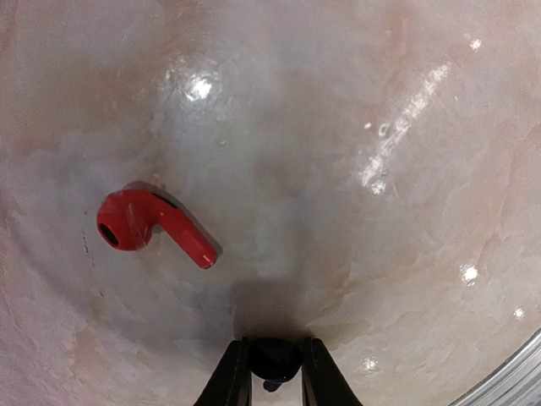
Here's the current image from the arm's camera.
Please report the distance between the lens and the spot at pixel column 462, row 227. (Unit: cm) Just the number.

7.7

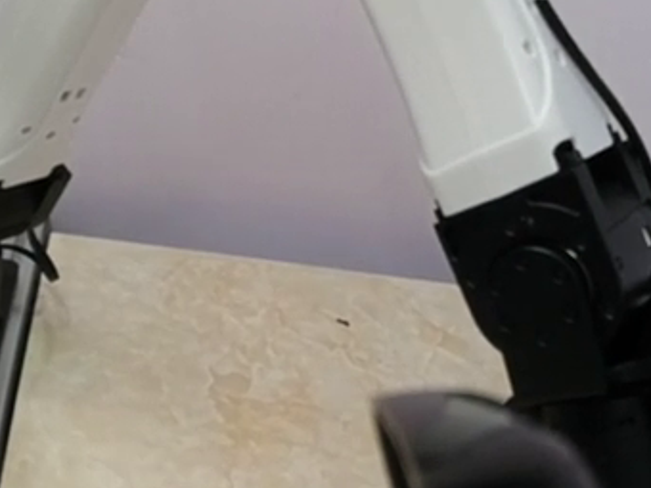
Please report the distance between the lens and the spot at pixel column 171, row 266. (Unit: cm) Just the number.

74.3

